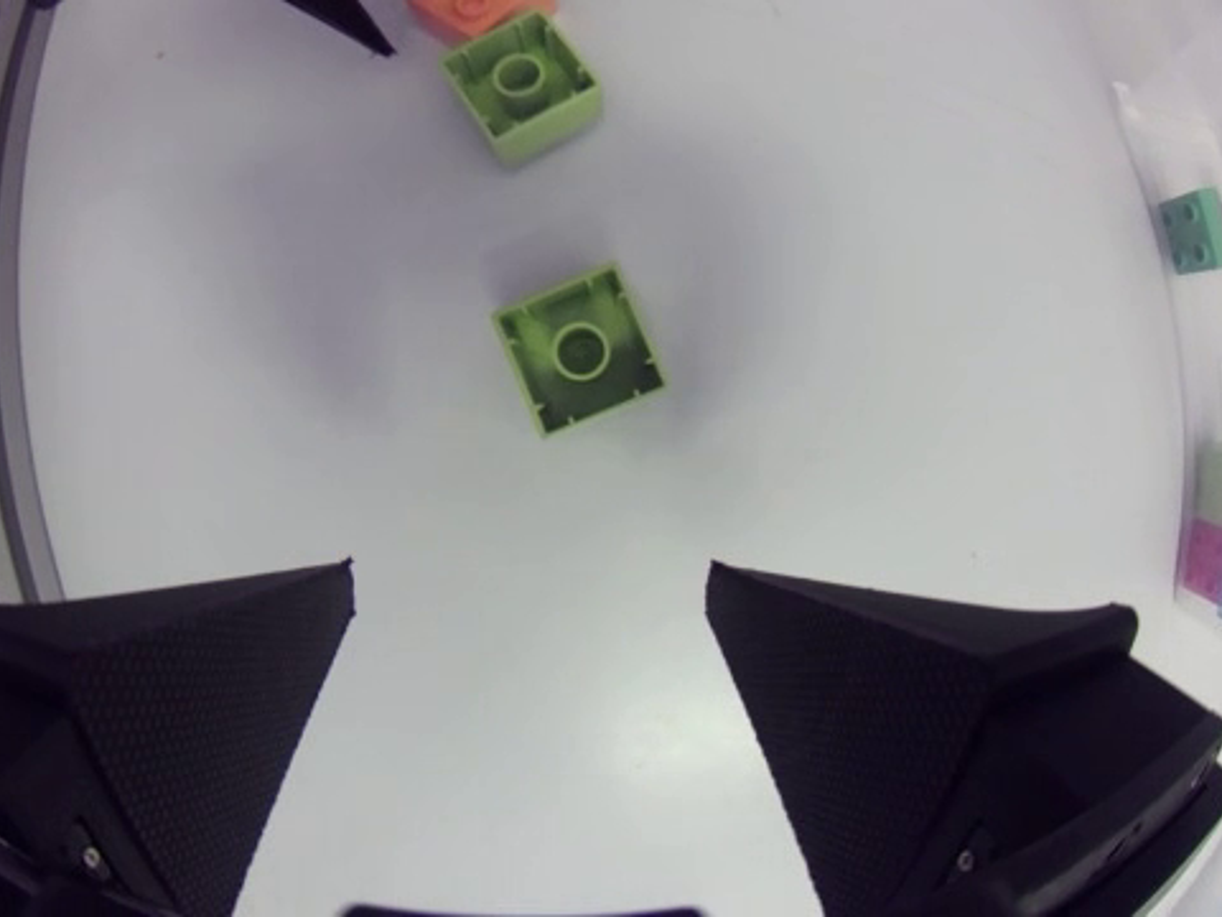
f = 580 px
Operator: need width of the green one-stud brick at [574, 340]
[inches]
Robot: about 1.2 in
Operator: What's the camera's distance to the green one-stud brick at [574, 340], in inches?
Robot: about 5.3 in
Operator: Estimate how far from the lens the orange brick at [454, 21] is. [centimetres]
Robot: about 12.9 cm
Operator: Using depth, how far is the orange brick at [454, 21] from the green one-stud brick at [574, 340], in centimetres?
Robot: about 9.6 cm
